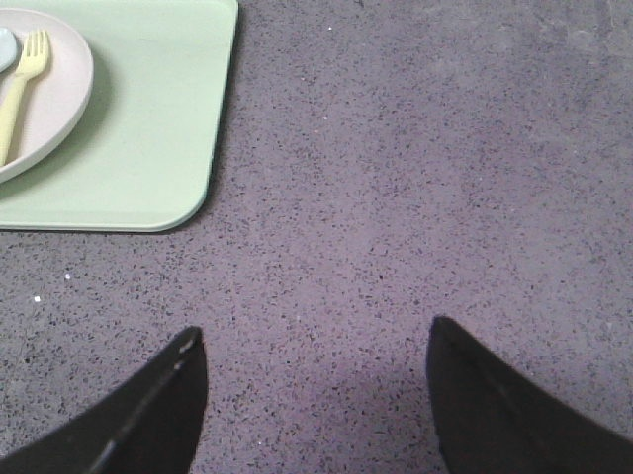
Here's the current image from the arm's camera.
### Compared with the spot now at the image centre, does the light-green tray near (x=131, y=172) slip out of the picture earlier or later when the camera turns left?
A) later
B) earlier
A

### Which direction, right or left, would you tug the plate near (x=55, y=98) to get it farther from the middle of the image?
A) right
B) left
B

